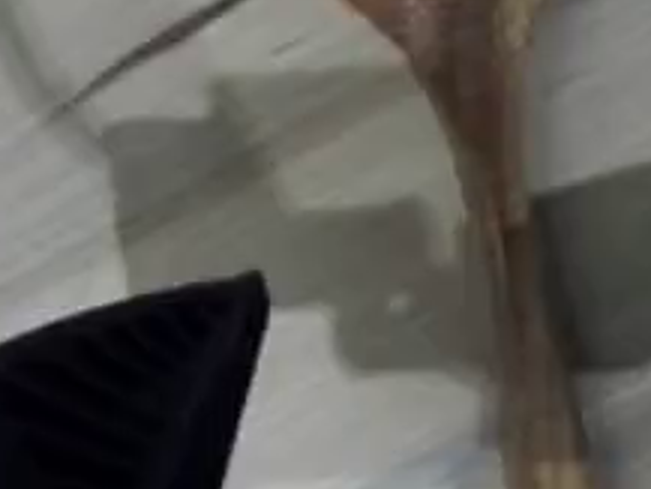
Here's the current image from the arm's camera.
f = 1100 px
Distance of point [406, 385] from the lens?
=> 253 mm
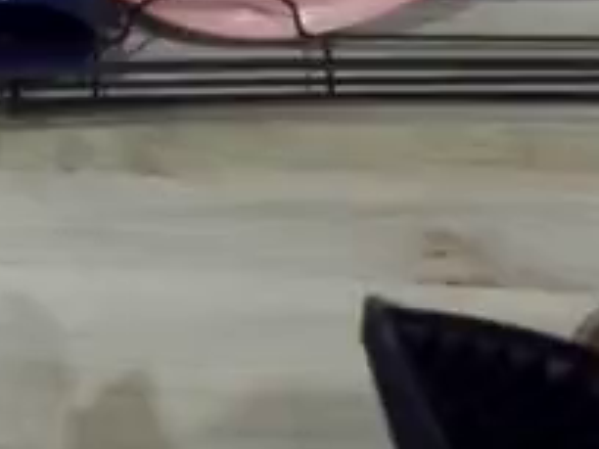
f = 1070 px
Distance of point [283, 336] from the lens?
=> 497 mm
